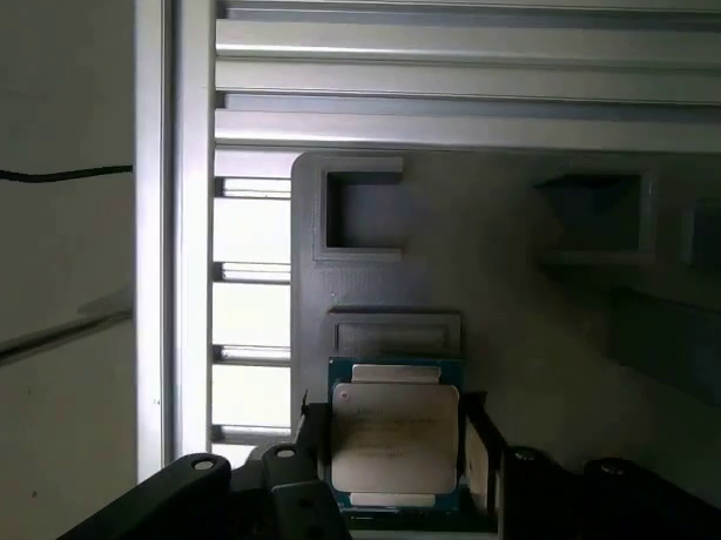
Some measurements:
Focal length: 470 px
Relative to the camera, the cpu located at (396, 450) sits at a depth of 15 cm.
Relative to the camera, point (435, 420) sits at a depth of 15 cm.
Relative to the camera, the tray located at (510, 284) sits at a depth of 21 cm.
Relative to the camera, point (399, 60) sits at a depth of 21 cm.
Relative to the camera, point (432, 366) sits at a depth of 16 cm.
